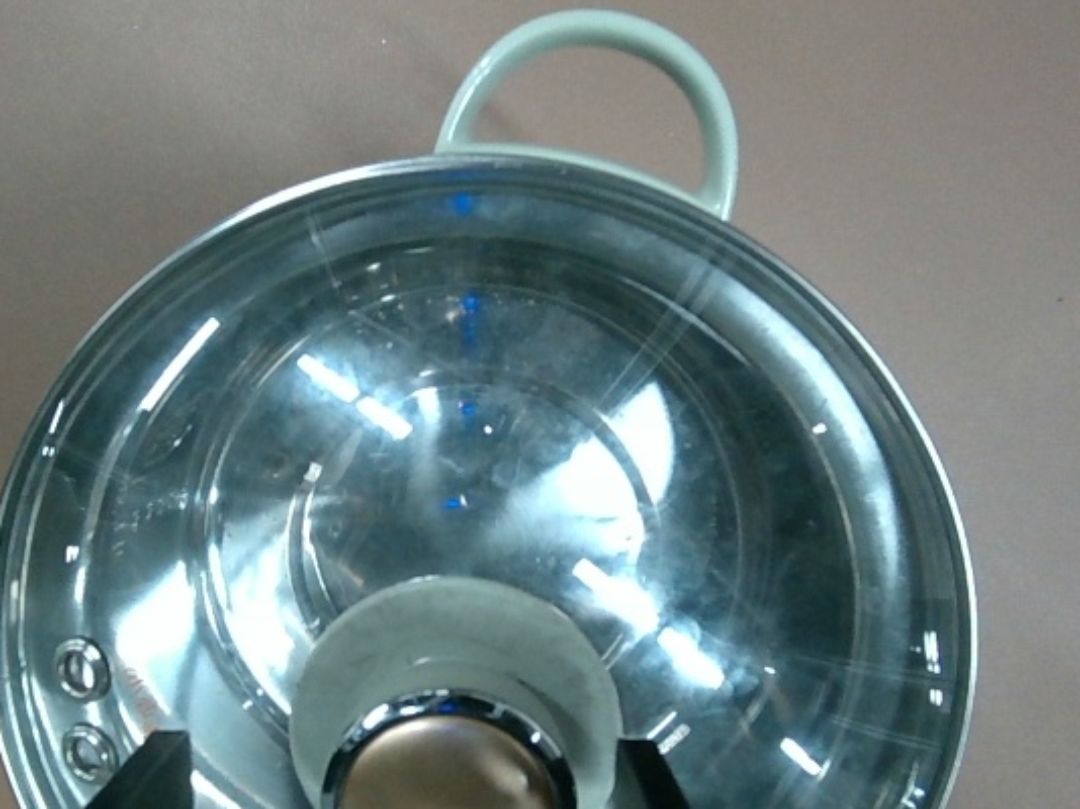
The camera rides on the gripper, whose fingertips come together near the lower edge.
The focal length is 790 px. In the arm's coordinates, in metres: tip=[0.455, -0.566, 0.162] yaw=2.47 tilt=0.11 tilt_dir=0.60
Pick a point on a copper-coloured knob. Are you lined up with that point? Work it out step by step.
Copper-coloured knob: at (452, 799)
Going straight down, the gripper lands at: (404, 784)
Error right in the image ≈ 0.011 m
Error up in the image ≈ 0.010 m
Image right, in the arm's axes = (cos(yaw), sin(yaw)) = (cos(2.47), sin(2.47)) = (-0.783, 0.622)
Image up, in the arm's axes = (-sin(yaw), cos(yaw)) = (-0.622, -0.783)
Move = error right × image right + error up × image up = 0.011 × (-0.783, 0.622) + 0.010 × (-0.622, -0.783) = (-0.015, -0.001) m
Goal = tip + move = (0.455, -0.566) + (-0.015, -0.001) = (0.440, -0.567) m
Length of the move = √((-0.015)² + (-0.001)²) = 0.015 m
Lined up (within 0.02 m)? 0.015 < 0.02, so yes
